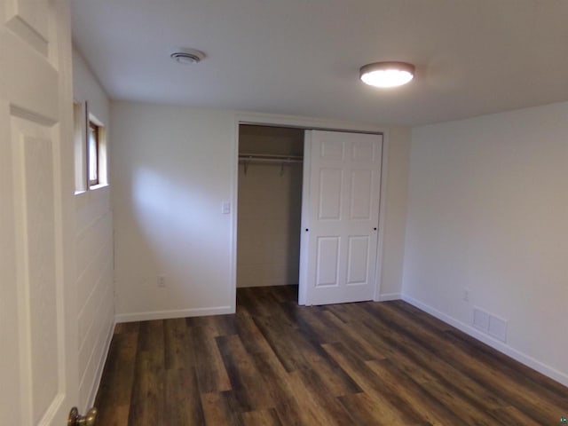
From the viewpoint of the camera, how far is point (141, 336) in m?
3.27

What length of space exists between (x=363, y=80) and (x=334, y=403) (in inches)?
83.3

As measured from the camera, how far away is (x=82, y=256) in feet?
6.66

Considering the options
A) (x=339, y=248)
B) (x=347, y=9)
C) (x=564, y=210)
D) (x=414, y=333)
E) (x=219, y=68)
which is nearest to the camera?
(x=347, y=9)

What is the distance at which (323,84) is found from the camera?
251cm

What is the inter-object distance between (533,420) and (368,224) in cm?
245

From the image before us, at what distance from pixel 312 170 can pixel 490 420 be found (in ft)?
8.97

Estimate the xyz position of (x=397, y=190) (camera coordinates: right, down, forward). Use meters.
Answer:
(1.40, -0.28, 4.41)

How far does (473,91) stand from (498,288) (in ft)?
5.97

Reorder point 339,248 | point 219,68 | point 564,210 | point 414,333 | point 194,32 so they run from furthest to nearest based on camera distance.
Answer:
point 339,248 > point 414,333 > point 564,210 > point 219,68 > point 194,32

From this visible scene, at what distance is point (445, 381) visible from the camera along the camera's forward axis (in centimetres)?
271

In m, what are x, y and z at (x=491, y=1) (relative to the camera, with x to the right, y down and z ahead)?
(0.75, -0.77, 1.29)

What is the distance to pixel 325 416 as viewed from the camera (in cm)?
227

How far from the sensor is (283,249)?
4973mm

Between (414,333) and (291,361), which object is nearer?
(291,361)

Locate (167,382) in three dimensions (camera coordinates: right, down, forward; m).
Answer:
(-0.85, 1.23, 2.59)

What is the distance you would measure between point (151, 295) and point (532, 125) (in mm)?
3820

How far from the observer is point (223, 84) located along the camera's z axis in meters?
2.58

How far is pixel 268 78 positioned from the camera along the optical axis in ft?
7.85

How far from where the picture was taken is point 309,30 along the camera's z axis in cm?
161

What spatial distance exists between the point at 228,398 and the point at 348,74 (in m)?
2.28

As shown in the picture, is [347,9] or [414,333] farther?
[414,333]

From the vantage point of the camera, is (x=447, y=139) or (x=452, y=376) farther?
(x=447, y=139)
